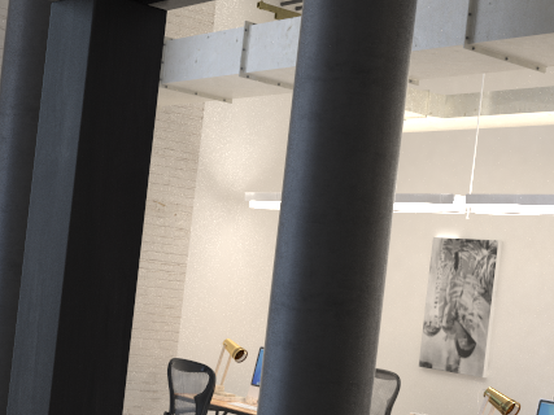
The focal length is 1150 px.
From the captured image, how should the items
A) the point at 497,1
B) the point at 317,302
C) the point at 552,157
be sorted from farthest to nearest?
the point at 552,157 → the point at 497,1 → the point at 317,302

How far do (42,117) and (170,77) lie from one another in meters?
5.68

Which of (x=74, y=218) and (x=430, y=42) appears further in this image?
(x=430, y=42)

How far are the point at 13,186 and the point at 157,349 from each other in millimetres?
2867

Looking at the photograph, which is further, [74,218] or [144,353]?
[144,353]

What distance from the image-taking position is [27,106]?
7.63 m

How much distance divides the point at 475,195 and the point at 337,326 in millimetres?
3304

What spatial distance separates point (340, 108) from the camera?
5267mm

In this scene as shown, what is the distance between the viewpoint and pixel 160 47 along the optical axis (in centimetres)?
215

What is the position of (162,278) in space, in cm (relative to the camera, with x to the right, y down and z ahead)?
(-100, 62, 1002)

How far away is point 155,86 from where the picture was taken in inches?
84.3

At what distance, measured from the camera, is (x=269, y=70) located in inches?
277

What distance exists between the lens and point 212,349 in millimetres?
10388

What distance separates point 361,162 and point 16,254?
317 centimetres

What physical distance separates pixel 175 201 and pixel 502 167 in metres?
2.84

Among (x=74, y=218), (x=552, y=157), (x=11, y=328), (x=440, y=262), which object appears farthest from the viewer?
(x=440, y=262)

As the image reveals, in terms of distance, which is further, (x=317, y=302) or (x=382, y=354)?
(x=382, y=354)

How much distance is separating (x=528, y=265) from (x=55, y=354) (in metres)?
8.26

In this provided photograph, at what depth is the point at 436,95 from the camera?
8.76 m

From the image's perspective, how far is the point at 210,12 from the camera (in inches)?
406

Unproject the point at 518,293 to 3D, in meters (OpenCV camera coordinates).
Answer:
(2.02, 0.73, 9.92)

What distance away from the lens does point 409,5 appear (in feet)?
17.8

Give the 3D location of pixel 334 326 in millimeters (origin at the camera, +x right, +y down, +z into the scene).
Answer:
(254, 534, 5196)
